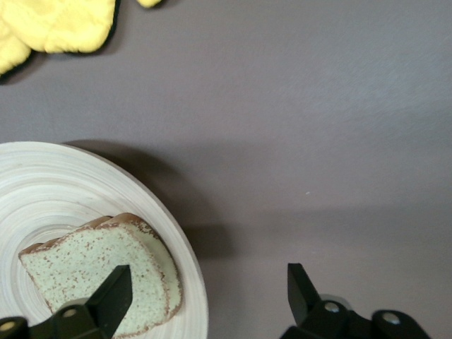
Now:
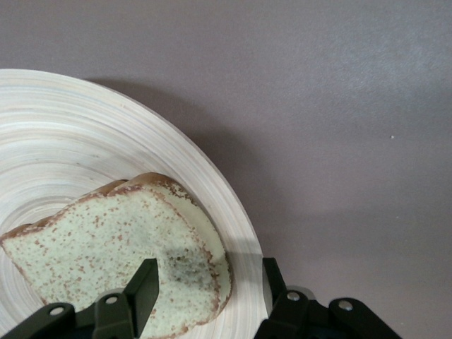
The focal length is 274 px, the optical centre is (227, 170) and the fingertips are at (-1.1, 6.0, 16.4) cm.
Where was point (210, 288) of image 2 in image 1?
[163, 298]
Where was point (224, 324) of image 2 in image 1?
[177, 326]
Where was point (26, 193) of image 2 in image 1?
[40, 221]
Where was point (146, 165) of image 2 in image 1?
[124, 207]
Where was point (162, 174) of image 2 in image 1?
[134, 215]
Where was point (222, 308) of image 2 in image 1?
[173, 314]
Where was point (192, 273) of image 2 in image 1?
[151, 287]
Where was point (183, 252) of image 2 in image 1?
[145, 272]
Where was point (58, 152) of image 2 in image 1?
[64, 193]
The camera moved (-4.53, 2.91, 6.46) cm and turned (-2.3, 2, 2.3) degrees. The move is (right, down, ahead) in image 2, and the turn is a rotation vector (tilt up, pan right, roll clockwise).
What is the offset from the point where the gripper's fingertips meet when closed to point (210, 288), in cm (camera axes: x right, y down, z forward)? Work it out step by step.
In image 1: (163, 298)
Lens distortion: small
Corrected for the turn = (163, 298) rotated by (2.3, -2, -2.3) degrees = (159, 288)
Shift in x = 159 − 210 = -51 px
Pixels from centre = 159 − 227 = -68 px
Depth = (focal length × move right − pixels from centre × move ahead) / shift = (274 × (-4.53) − (-68) × 6.46) / (-51) = (-1241.22 − (-439.28)) / (-51) = -801.94 / (-51) = 15.7 cm
Right of the camera = (x − centre x) × depth / focal length = (210 − 227) × 15.7 / 274 = -1.0 cm
Down from the camera = (y − centre y) × depth / focal length = (288 − 170) × 15.7 / 274 = 6.8 cm
From the fingertips = (right, down, depth) − fingertips = (-1.0, 6.8, 15.7) − (-1.1, 6.0, 16.4) = (0.1, 0.8, -0.7) cm
Between the fingers? yes
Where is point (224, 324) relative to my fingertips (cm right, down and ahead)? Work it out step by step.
In image 1: (177, 326)
Lens distortion: small
Corrected for the turn = (177, 326) rotated by (2.3, -2, -2.3) degrees = (174, 315)
Shift in x = 174 − 224 = -50 px
Pixels from centre = 174 − 227 = -53 px
Depth = (focal length × move right − pixels from centre × move ahead) / shift = (274 × (-4.53) − (-53) × 6.46) / (-50) = (-1241.22 − (-342.38)) / (-50) = -898.84 / (-50) = 18.0 cm
Right of the camera = (x − centre x) × depth / focal length = (224 − 227) × 18.0 / 274 = -0.2 cm
Down from the camera = (y − centre y) × depth / focal length = (324 − 170) × 18.0 / 274 = 10.1 cm
From the fingertips = (right, down, depth) − fingertips = (-0.2, 10.1, 18.0) − (-1.1, 6.0, 16.4) = (0.9, 4.1, 1.6) cm
Between the fingers? no
